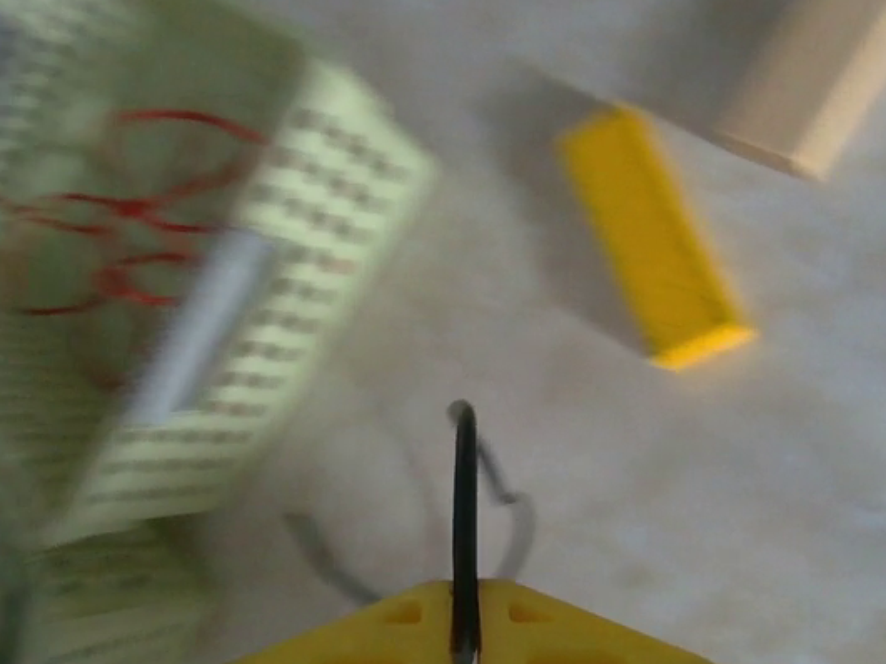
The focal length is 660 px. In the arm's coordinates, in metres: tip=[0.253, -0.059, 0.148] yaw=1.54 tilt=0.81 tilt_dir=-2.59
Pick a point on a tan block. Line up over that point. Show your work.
Tan block: at (838, 42)
Where the gripper would land: (682, 548)
Gap right in the picture ≈ 0.061 m
Gap up in the picture ≈ 0.152 m
Picture right, in the arm's axes = (cos(yaw), sin(yaw)) = (cos(1.54), sin(1.54)) = (0.031, 1.000)
Picture up, in the arm's axes = (-sin(yaw), cos(yaw)) = (-1.000, 0.031)
Move = gap right × picture right + gap up × picture up = 0.061 × (0.031, 1.000) + 0.152 × (-1.000, 0.031) = (-0.150, 0.066) m
New position = tip + move = (0.253, -0.059) + (-0.150, 0.066) = (0.103, 0.007) m
Length of the move = √((-0.150)² + 0.066²) = 0.164 m
Lined up already (within 0.02 m)? 0.164 ≥ 0.02, so no
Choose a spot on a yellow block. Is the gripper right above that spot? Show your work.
Yellow block: at (674, 292)
Where the gripper would land: (682, 548)
Gap right in the picture ≈ 0.007 m
Gap up in the picture ≈ 0.080 m
Picture right, in the arm's axes = (cos(yaw), sin(yaw)) = (cos(1.54), sin(1.54)) = (0.031, 1.000)
Picture up, in the arm's axes = (-sin(yaw), cos(yaw)) = (-1.000, 0.031)
Move = gap right × picture right + gap up × picture up = 0.007 × (0.031, 1.000) + 0.080 × (-1.000, 0.031) = (-0.080, 0.009) m
New position = tip + move = (0.253, -0.059) + (-0.080, 0.009) = (0.173, -0.050) m
Length of the move = √((-0.080)² + 0.009²) = 0.081 m
Lined up (within 0.02 m)? 0.081 ≥ 0.02, so no
